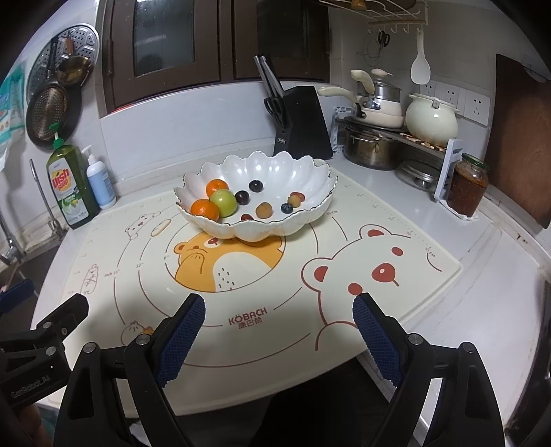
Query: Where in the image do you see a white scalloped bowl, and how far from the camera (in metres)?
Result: <276, 169>, 0.464 m
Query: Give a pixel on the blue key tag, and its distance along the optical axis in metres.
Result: No blue key tag in view, so I can't say.
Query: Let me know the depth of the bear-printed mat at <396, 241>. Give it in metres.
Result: ~0.324 m
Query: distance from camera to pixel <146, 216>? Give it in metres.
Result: ~0.405 m
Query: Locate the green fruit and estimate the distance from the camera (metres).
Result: <224, 203>, 0.350 m
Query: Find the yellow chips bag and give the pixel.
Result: I can't spot any yellow chips bag.
